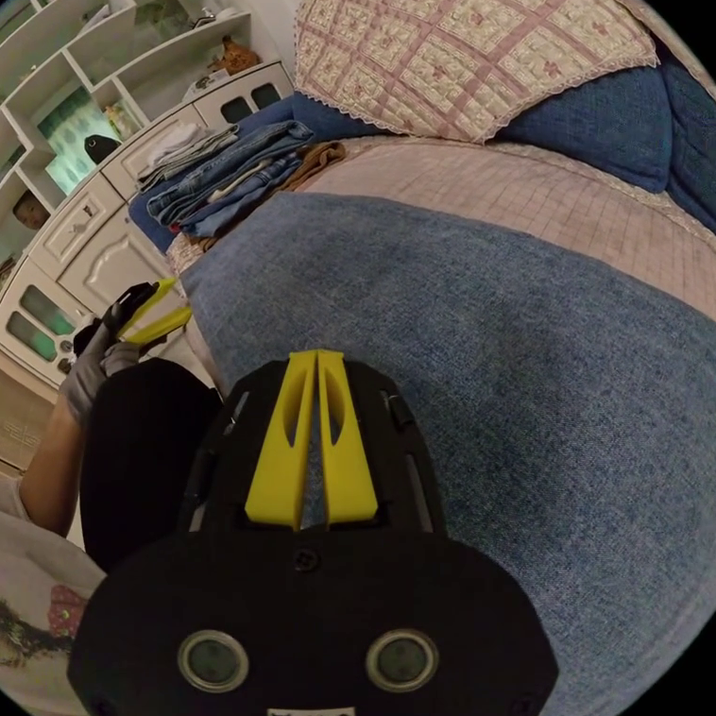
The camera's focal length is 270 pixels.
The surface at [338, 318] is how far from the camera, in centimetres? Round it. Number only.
35
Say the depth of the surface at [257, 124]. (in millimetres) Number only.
934
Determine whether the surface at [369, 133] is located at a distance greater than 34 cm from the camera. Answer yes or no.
Yes.
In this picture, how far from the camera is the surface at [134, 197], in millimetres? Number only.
827
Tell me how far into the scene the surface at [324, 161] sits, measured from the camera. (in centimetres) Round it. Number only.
73
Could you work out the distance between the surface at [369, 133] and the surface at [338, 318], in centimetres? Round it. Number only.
94
